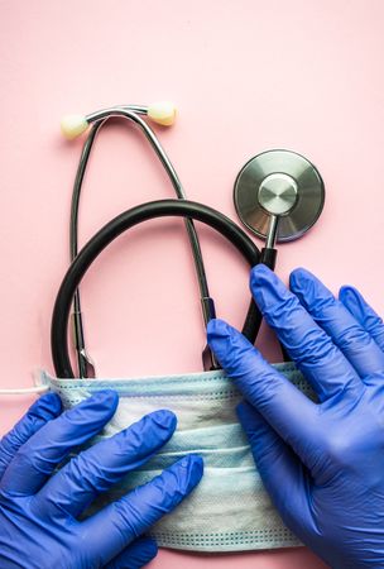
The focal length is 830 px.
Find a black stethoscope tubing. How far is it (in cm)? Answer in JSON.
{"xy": [119, 230], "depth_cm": 41.9}
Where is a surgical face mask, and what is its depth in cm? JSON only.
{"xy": [201, 434], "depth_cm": 42.3}
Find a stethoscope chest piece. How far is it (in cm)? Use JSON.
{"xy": [279, 194], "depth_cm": 42.0}
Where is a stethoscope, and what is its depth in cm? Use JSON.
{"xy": [258, 206], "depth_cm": 42.6}
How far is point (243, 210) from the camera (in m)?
0.430
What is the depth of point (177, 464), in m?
0.420
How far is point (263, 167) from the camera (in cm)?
42.5
